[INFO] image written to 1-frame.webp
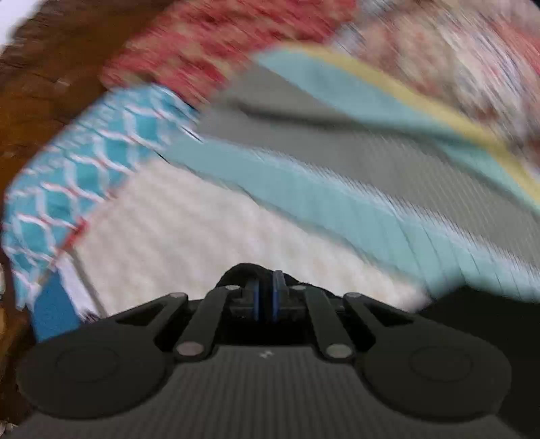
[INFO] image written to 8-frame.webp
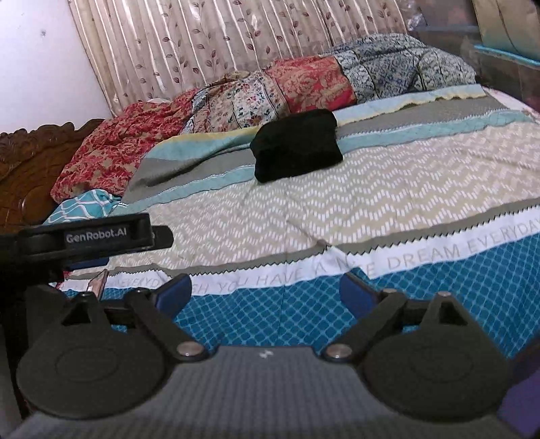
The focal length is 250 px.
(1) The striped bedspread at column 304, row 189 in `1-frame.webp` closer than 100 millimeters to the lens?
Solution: No
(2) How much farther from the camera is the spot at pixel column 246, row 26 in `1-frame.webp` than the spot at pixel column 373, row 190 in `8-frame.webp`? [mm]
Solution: 199
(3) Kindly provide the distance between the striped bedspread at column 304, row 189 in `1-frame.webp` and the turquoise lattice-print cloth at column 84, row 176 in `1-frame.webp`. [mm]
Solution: 471
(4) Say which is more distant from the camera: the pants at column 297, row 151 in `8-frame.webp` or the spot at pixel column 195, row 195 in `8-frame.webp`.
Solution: spot at pixel column 195, row 195 in `8-frame.webp`
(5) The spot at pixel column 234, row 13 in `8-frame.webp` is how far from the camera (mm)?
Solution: 1003
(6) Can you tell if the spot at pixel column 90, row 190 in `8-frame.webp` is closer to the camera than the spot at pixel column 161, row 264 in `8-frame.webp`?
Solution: No
